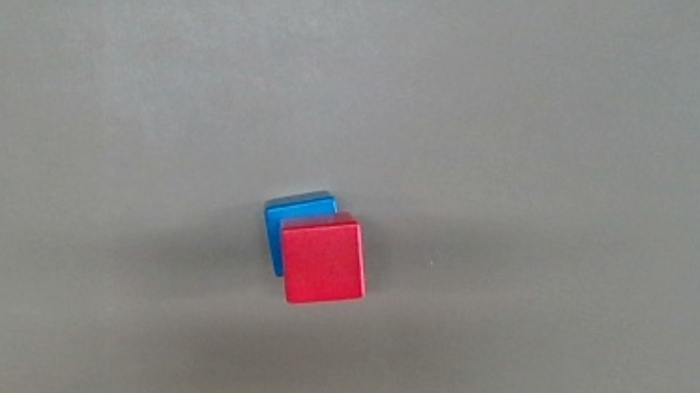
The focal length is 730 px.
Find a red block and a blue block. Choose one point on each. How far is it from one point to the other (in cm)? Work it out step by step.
Red block: at (322, 246), depth ≈ 44.8 cm
Blue block: at (313, 203), depth ≈ 50.6 cm
Gap across the image ≈ 2.6 cm
Depth gap = 50.6 - 44.8 = 5.8 cm
Distance = sqrt(gap across the image^2 + depth gap^2) = sqrt(2.6^2 + 5.8^2) = 6.4 cm
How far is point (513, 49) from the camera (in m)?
0.530
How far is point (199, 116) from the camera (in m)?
0.542
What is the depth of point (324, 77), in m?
0.536
